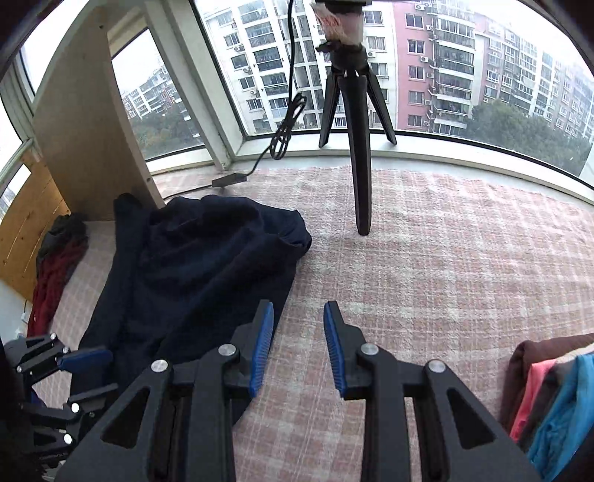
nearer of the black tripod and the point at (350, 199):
black tripod
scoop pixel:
Not in view
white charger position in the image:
Not in this picture
